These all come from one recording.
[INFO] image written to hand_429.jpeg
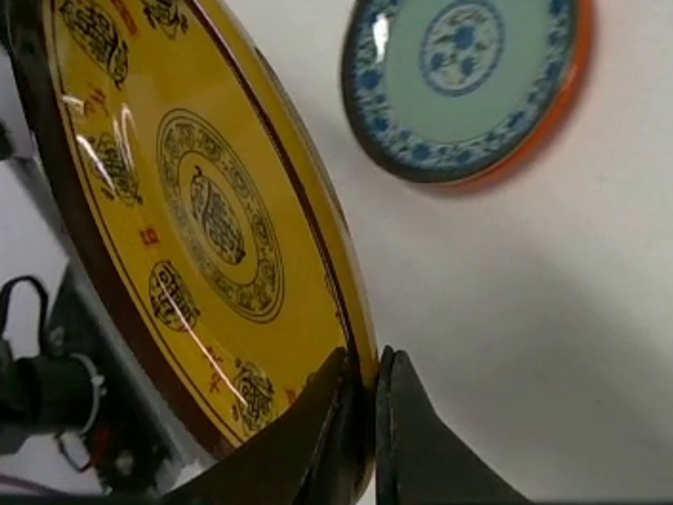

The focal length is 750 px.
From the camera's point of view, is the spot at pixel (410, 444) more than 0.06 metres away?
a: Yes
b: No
a

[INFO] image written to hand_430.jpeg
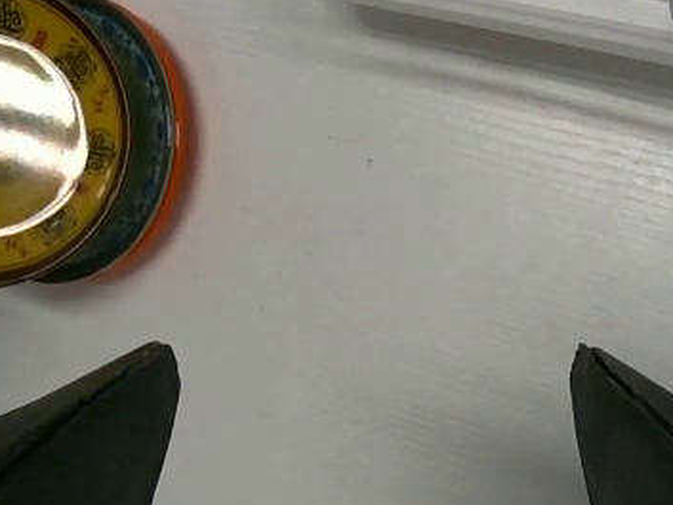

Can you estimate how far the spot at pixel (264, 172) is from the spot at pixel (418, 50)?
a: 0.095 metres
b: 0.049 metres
a

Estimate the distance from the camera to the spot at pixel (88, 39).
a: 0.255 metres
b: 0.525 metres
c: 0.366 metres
c

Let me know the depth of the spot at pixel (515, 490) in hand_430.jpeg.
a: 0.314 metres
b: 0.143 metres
a

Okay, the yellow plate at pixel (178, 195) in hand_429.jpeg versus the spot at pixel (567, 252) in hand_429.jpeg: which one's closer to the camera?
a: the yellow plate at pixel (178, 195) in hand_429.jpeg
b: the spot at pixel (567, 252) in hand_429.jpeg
a

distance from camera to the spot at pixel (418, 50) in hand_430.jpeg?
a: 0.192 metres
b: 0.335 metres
b

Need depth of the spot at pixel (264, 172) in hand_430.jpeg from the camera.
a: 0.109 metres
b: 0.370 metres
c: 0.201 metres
b

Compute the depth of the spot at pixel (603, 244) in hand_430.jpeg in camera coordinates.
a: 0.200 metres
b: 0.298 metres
b

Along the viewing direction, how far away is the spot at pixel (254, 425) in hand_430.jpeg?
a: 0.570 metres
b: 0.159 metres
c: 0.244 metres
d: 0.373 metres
d

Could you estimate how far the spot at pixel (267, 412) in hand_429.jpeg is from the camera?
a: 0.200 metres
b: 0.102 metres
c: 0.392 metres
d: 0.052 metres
a

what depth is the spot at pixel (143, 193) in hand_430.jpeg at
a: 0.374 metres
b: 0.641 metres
a

